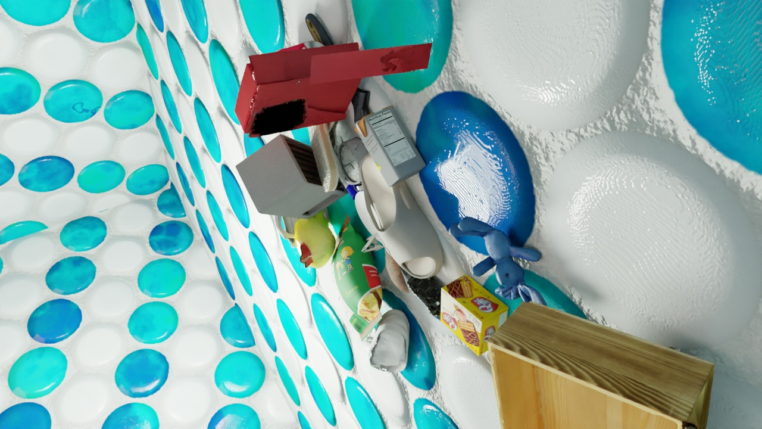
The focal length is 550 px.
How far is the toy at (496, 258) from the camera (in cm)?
81.3
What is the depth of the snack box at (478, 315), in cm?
92.9
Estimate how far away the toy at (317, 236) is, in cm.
133.5
